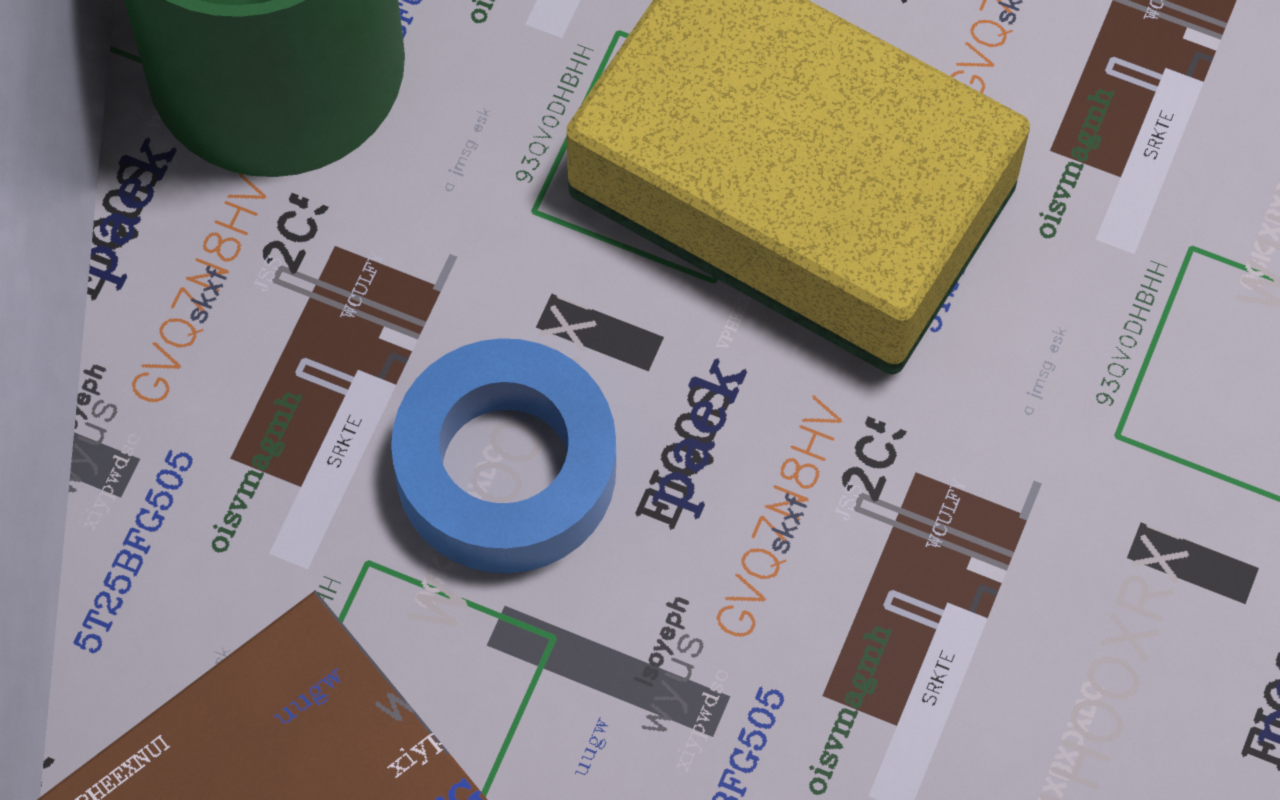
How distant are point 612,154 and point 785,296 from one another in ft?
0.188

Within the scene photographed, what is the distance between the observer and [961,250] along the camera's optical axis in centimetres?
89.3

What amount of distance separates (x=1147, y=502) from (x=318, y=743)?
297 millimetres

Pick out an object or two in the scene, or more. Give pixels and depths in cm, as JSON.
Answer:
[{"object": "sponge", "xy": [798, 164], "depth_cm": 88.6}]

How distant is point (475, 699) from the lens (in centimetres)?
87.6

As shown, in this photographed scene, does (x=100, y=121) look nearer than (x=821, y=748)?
No

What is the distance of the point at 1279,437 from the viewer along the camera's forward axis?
35.49 inches

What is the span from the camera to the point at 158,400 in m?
0.904

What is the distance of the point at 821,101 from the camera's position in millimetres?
893

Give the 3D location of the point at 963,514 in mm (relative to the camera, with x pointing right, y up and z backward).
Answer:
(81, -29, -894)

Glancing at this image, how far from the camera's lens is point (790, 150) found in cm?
88.8

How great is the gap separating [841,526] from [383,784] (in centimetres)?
25.1

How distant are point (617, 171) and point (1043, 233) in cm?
11.5

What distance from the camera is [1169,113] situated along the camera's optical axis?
3.066ft

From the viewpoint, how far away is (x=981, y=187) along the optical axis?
88.4 cm

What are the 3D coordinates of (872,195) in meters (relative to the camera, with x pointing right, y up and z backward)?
(0.058, 0.051, -0.883)

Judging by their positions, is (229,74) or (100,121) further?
(100,121)
